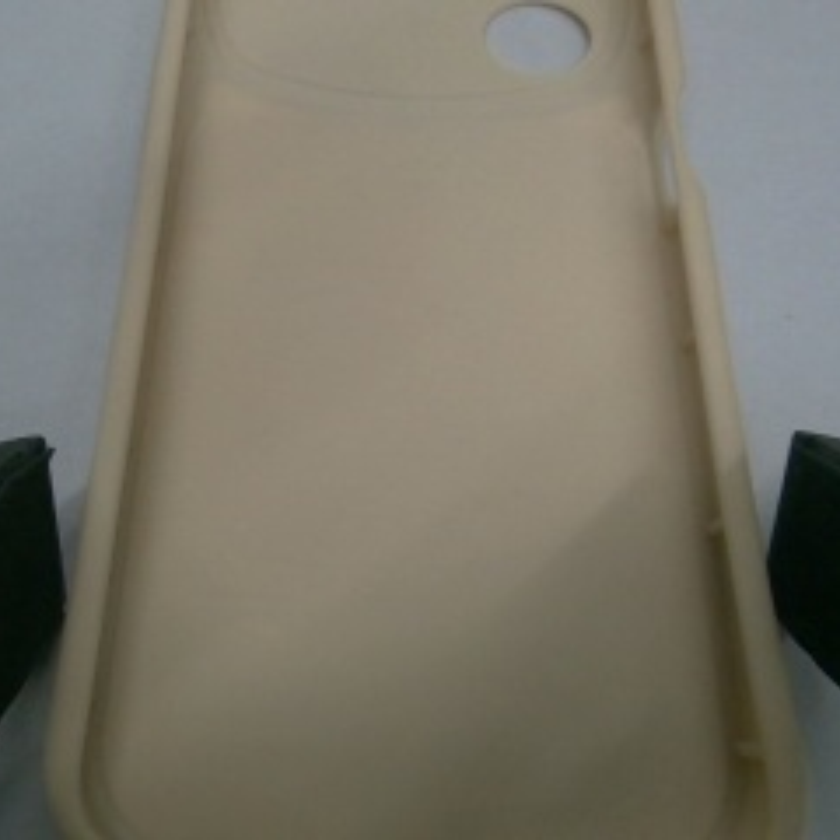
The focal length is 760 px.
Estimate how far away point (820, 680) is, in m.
0.086
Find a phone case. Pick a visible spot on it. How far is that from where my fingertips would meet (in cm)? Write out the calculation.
Where the fingertips would meet: pixel (398, 470), depth ≈ 11.4 cm
Phone case: pixel (414, 435), depth ≈ 10.8 cm
Ahead = object depth - fingertip depth = 10.8 - 11.4 = -0.6 cm
Right of the fingertips ≈ 0.2 cm
Down from the fingertips ≈ -0.5 cm
Distance = sqrt(ahead^2 + right^2 + down^2) = sqrt((-0.6)^2 + 0.2^2 + (-0.5)^2) = 0.8 cm
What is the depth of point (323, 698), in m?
0.085
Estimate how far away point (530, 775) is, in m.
0.082
